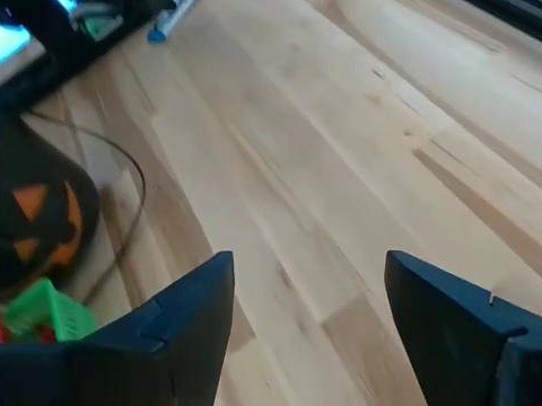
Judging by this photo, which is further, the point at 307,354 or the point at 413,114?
the point at 413,114

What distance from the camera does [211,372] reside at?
0.083 metres

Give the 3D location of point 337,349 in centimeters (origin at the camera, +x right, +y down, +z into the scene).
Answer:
(4.5, 9.9, 24.5)

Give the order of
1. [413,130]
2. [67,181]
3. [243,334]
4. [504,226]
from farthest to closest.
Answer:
[67,181] > [413,130] > [243,334] > [504,226]

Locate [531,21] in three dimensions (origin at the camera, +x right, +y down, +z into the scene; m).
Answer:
(0.214, -0.149, 0.292)

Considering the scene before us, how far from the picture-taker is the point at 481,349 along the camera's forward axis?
0.206 feet

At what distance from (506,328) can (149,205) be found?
342 mm

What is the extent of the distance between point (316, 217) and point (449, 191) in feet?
0.331

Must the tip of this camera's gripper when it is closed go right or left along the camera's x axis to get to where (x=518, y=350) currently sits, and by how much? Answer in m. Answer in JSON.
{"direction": "right", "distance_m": 0.024}

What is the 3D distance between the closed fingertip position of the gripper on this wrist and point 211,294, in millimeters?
40

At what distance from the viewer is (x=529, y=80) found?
0.277 meters

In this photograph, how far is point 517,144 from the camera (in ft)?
0.851

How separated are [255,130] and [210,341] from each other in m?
0.294

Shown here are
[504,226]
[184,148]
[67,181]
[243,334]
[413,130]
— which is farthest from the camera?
[184,148]

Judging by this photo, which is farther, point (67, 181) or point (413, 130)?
point (67, 181)

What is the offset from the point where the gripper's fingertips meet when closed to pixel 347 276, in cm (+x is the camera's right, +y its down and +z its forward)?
(4.1, 3.5, 15.5)

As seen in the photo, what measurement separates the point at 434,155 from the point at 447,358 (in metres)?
0.236

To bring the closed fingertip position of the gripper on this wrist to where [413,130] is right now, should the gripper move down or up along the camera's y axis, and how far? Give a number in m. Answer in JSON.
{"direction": "up", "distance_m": 0.078}

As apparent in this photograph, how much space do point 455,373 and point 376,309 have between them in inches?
7.26

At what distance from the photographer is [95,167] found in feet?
1.375

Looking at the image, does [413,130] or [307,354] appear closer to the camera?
[307,354]

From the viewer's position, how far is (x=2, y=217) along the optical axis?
0.876ft

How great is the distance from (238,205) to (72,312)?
0.158m

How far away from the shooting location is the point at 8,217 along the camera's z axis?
27.1 centimetres

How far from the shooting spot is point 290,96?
360mm

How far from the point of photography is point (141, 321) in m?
0.065

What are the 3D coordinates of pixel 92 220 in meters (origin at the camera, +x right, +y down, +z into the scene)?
(-0.168, 0.016, 0.349)
